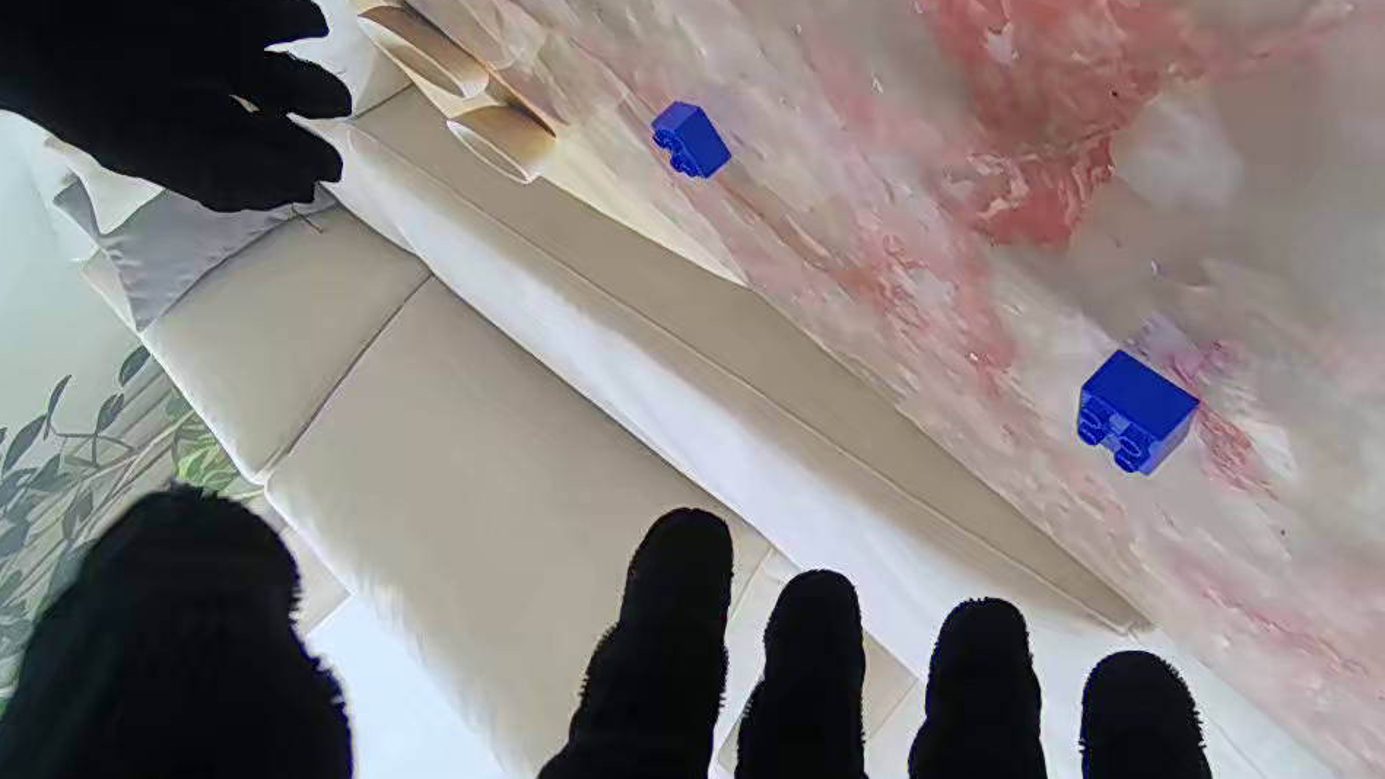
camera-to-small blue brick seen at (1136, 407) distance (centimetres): 25.9
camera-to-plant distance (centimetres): 75.4
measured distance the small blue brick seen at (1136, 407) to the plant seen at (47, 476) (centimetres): 93.4
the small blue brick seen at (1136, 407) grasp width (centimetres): 3.4
